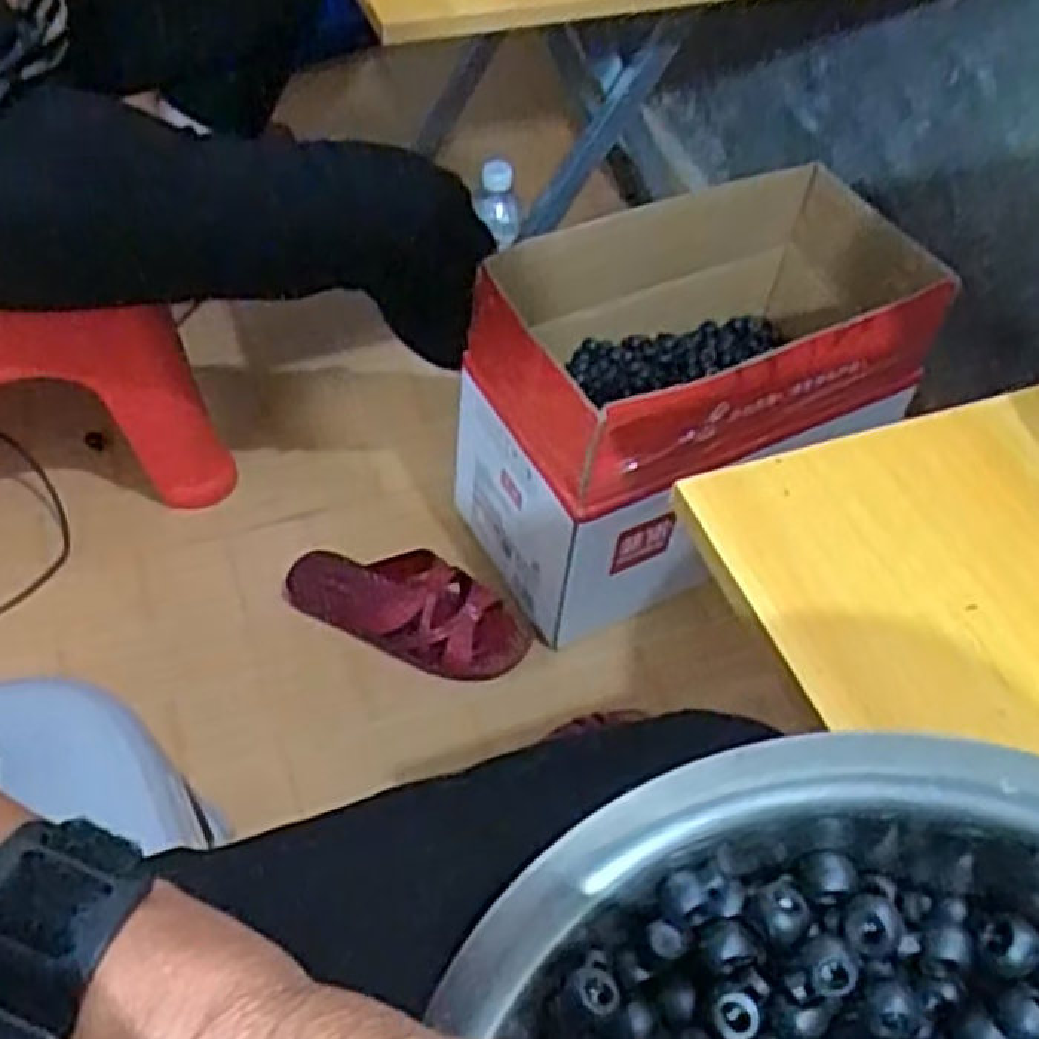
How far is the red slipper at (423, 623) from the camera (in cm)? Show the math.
Opposite edges: (299, 557), (519, 663)
True size across the line of sight ≈ 22.9 cm
Apparent size = √((519 − 299)² + (663 − 557)²) = 244 px
Focal length ≈ 1080 px
Distance from the camera = focal length × true size ÷ apparent size = 1080 × 22.9 ÷ 244 = 101.4 cm
